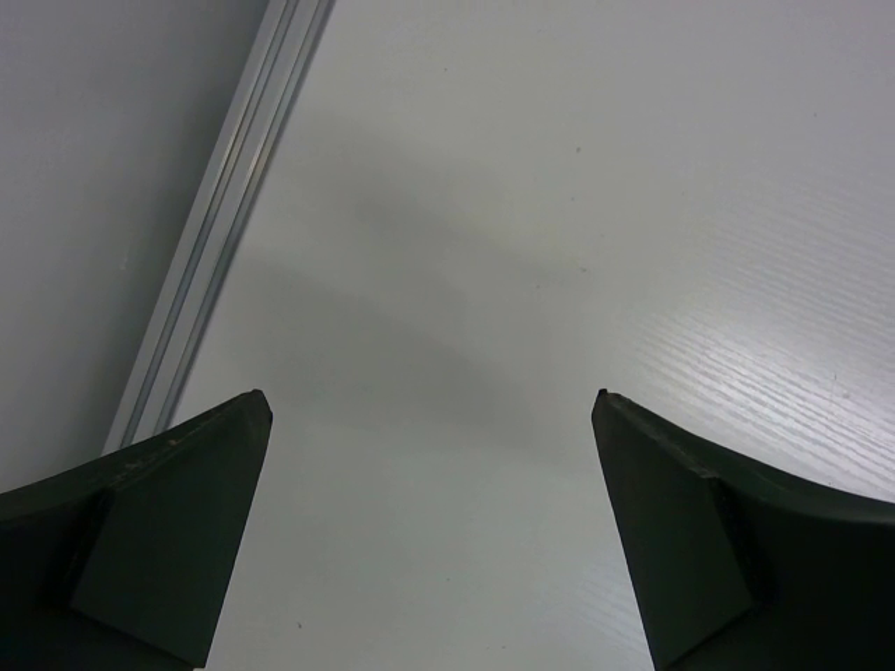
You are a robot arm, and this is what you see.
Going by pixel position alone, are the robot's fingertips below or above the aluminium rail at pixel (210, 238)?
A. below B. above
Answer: A
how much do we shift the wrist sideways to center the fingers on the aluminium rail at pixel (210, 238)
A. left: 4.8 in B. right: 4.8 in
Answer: A
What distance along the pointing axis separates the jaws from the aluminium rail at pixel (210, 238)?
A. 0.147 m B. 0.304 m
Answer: A
